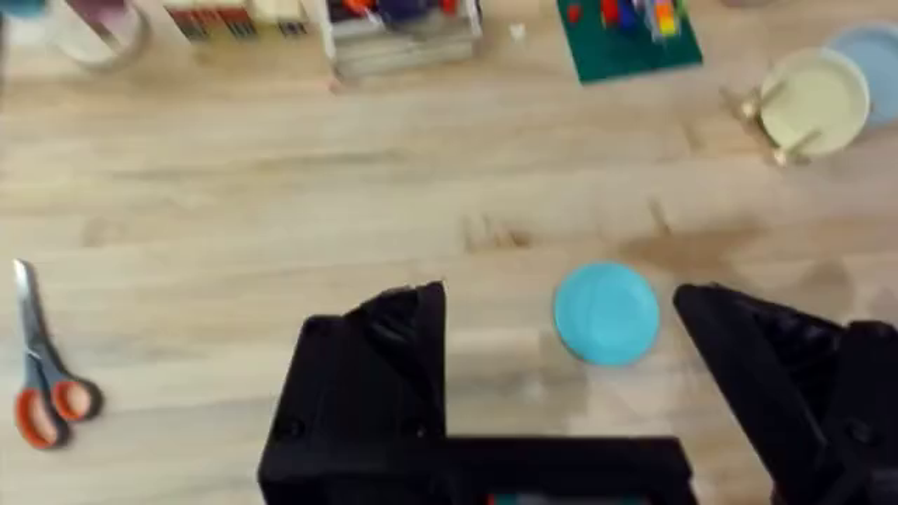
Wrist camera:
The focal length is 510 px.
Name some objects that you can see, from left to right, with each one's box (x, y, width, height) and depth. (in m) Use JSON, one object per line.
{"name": "orange handled scissors", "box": [14, 260, 87, 189], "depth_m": 0.537}
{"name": "turquoise round lid", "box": [554, 262, 105, 104], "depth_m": 0.566}
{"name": "turquoise round lid", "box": [828, 22, 70, 104], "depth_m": 0.548}

